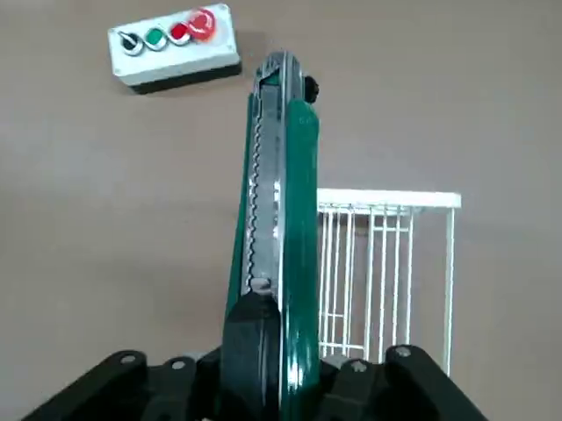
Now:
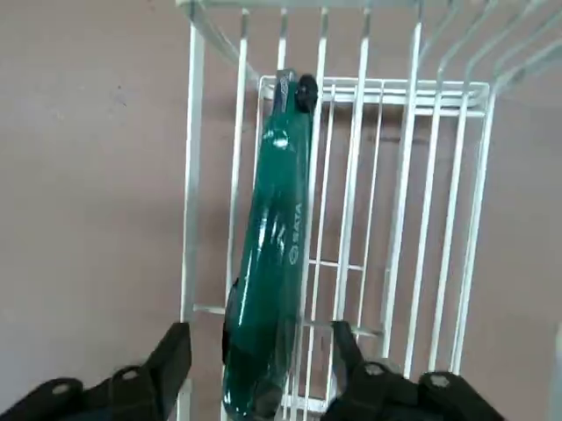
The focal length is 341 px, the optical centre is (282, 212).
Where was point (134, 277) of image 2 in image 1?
[190, 330]
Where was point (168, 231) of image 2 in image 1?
[216, 297]
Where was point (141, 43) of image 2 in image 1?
[200, 173]
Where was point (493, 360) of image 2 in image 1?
hidden
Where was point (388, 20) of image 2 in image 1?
[354, 165]
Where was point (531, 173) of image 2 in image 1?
[442, 252]
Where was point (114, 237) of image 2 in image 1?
[176, 302]
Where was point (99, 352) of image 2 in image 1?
hidden
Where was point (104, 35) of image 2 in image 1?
[175, 168]
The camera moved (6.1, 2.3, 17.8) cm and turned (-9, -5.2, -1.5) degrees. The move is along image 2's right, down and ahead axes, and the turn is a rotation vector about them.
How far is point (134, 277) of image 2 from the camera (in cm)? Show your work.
Same point in image 1: (190, 330)
Lens distortion: small
With the camera's turn undone = (190, 330) rotated by (9, 5.2, 1.5) degrees = (223, 269)
Disparity in x = 223 - 134 = 89 px
Pixels from centre = 223 - 282 = -59 px
Depth = (focal length · move right - pixels from centre · move ahead) / disparity = (341 · 6.1 - (-59) · 17.8) / 89 = (2080.1 - (-1050.2)) / 89 = 3130.3 / 89 = 35.2 cm
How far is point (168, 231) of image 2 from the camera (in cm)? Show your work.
Same point in image 1: (216, 297)
Lens distortion: small
With the camera's turn undone = (216, 297) rotated by (9, 5.2, 1.5) degrees = (248, 240)
Disparity in x = 248 - 168 = 80 px
Pixels from centre = 248 - 282 = -34 px
Depth = (focal length · move right - pixels from centre · move ahead) / disparity = (341 · 6.1 - (-34) · 17.8) / 80 = (2080.1 - (-605.2)) / 80 = 2685.3 / 80 = 33.6 cm
